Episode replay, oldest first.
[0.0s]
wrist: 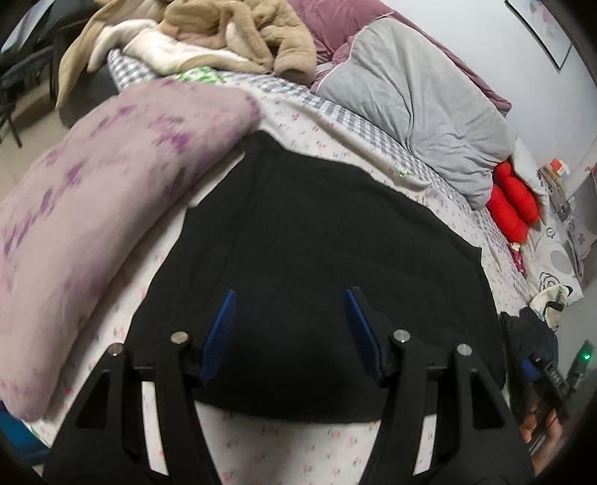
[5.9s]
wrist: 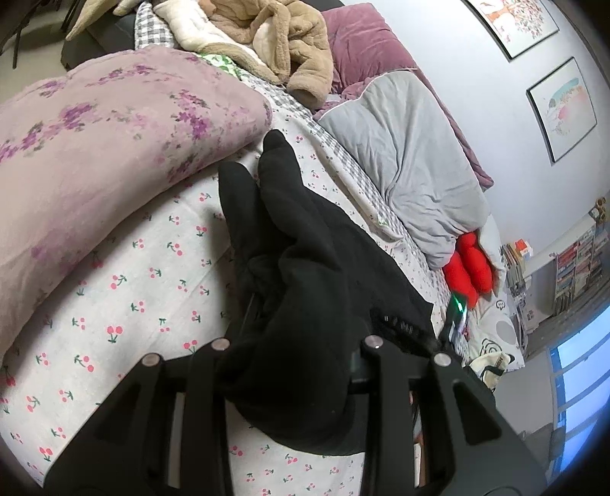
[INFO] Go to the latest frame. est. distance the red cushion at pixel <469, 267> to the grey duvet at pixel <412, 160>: 594 mm
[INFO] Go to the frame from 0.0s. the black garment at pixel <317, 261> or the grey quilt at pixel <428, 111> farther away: the grey quilt
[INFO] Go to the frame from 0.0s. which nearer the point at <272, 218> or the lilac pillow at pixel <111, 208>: the lilac pillow at pixel <111, 208>
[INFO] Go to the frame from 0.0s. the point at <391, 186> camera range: 422 mm
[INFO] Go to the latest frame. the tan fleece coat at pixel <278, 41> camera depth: 492 mm
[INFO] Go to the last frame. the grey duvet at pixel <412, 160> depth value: 692 mm
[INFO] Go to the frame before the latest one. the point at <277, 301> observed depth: 232 mm
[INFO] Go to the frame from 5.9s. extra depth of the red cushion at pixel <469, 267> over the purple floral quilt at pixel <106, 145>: 740 mm
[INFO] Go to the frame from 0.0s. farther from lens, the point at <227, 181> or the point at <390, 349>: the point at <227, 181>
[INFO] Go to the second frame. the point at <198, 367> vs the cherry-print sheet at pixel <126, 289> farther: the cherry-print sheet at pixel <126, 289>
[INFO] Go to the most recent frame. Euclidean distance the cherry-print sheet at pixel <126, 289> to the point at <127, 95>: 190 mm
